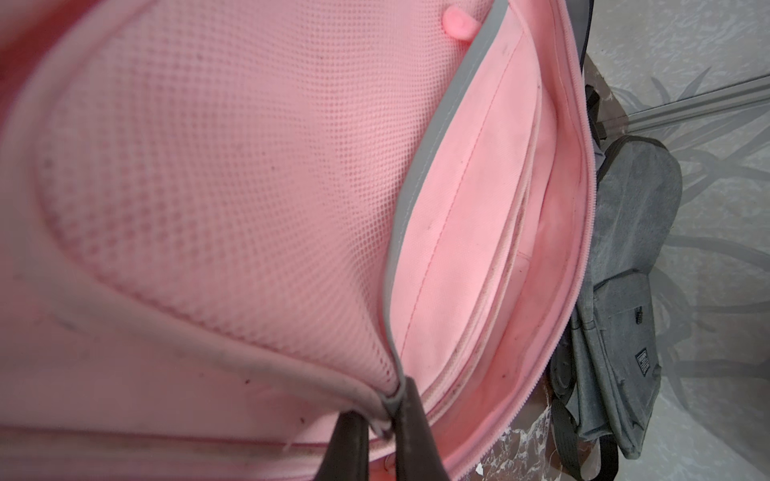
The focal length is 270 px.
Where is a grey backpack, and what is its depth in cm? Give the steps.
Position in the image: (605, 368)
Edges: (597, 438), (631, 136)
Apparent size = sqrt((631 - 597)^2 + (438 - 136)^2) = 304 px
Actual size: about 41.2 cm
Distance from the camera = focal length * actual size / apparent size = 270 * 41.2 / 304 = 36.6 cm
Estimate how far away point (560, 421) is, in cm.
38.0
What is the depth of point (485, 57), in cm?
12.2
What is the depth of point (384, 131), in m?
0.093
